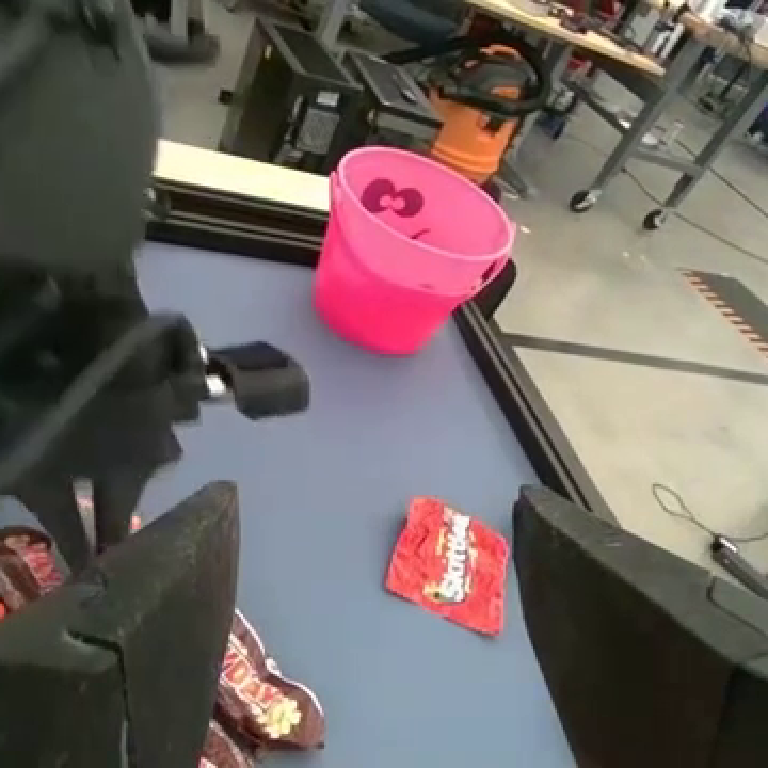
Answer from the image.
Between the dark brown candy seen at (272, 713) and the red candy wrapper seen at (446, 572), the more distant from the lens is the red candy wrapper.
The span of the red candy wrapper seen at (446, 572) from edge to edge is 7 cm.
